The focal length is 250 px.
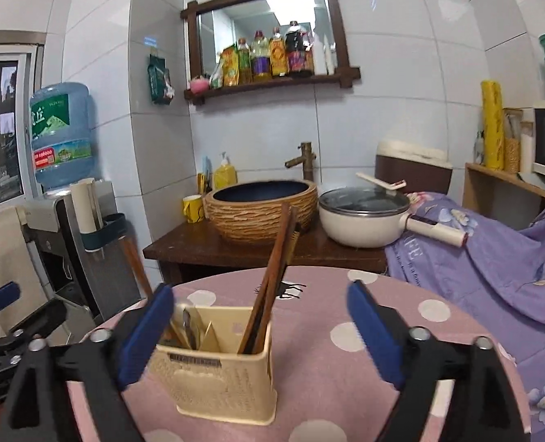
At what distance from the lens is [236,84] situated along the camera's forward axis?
2.950 feet

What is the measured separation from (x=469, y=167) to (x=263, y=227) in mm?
942

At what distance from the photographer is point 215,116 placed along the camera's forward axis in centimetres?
105.6

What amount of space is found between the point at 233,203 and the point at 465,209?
2.347 feet

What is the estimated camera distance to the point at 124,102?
0.701 meters

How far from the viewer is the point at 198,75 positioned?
0.982 metres

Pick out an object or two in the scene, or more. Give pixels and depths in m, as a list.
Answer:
- cream utensil holder (220, 382): 0.204 m

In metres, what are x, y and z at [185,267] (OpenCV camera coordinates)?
(-0.307, 0.166, 0.840)

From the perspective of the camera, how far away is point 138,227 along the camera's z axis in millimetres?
861

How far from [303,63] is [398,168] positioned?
0.509 m

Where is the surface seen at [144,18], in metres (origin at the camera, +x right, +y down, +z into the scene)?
(-0.502, -0.809, 0.653)

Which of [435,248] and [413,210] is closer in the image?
[435,248]

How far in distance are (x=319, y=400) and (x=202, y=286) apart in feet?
1.272

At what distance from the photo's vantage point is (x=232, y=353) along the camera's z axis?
0.887 feet

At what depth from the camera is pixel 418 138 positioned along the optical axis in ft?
2.940

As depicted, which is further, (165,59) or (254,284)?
(165,59)

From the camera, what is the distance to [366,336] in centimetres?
8.8

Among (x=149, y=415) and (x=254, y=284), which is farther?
(x=254, y=284)
